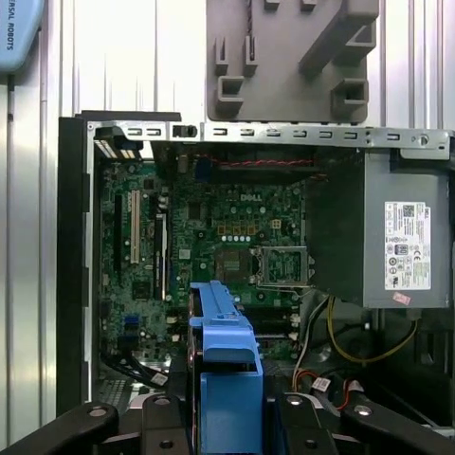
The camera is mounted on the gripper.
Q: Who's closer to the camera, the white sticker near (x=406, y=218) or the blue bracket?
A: The blue bracket
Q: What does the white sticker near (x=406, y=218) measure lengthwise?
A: Approx. 3.0 inches
